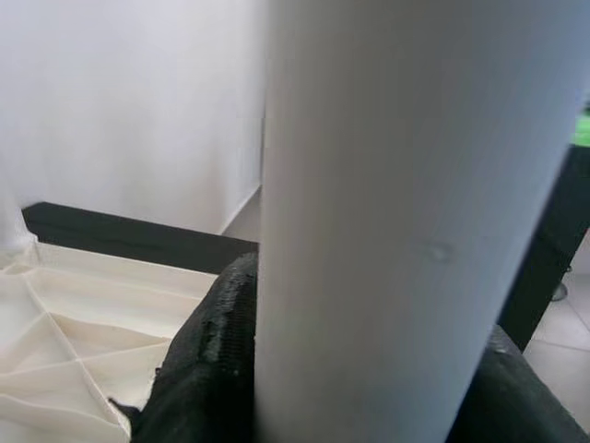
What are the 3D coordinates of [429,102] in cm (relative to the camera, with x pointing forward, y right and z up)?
(5.0, 1.7, 1.5)

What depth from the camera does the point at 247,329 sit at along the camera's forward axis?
0.214ft

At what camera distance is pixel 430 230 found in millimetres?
55

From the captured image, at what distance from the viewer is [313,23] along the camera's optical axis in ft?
0.170

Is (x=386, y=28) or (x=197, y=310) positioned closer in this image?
(x=386, y=28)

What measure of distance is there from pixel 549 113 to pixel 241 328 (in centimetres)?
5.6

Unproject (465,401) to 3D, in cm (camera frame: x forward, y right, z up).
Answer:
(6.2, 2.8, -3.0)

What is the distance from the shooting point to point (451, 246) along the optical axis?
5.6cm

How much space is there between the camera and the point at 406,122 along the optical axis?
51mm

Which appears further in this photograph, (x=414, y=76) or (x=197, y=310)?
(x=197, y=310)

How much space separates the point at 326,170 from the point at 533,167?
2.8cm

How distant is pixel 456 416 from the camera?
2.47 inches

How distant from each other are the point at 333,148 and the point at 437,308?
0.030 meters

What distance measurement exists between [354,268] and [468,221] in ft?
0.060

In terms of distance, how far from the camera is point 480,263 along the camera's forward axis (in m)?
0.057

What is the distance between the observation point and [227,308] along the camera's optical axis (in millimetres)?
67

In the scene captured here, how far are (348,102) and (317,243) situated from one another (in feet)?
0.073

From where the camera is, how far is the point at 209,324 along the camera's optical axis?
0.064m

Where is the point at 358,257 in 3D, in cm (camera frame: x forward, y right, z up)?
(6.0, 1.0, -0.6)
